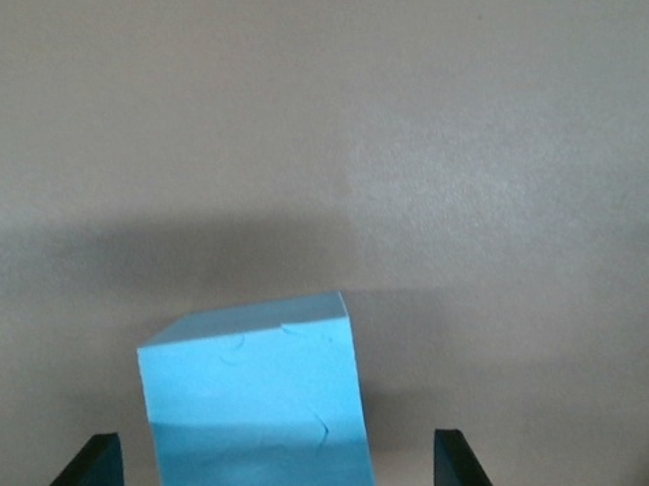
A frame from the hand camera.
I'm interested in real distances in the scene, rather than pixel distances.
est. distance point 90,337 to point 399,66 ... 16.1cm.
point 314,18 z distance from camera ... 20.3cm.
range to point 62,49 ... 20.3cm.
distance camera to point 90,337 ... 20.6cm.
point 399,66 depth value ... 20.3cm.
lens-to-point 529,122 distance ... 20.4cm.
